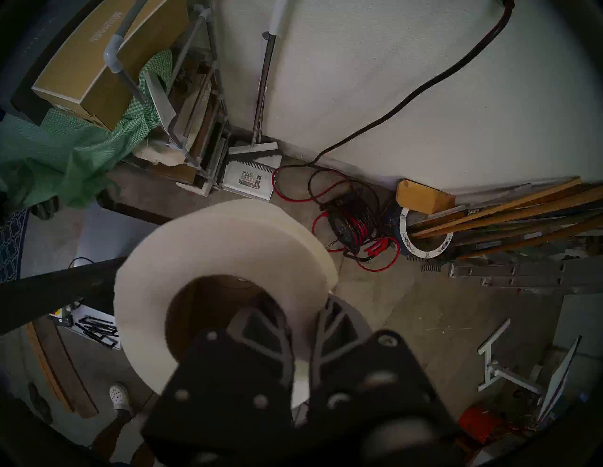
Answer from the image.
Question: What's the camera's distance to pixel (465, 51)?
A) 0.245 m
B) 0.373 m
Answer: B)

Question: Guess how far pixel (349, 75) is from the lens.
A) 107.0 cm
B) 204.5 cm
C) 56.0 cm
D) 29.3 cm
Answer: C)

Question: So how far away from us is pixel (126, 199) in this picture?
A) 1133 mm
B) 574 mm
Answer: A)

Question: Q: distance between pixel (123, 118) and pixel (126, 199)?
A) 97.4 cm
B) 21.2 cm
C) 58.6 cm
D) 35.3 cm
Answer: A)

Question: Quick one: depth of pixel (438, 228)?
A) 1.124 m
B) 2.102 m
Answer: A)

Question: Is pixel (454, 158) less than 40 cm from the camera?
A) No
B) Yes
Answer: A)

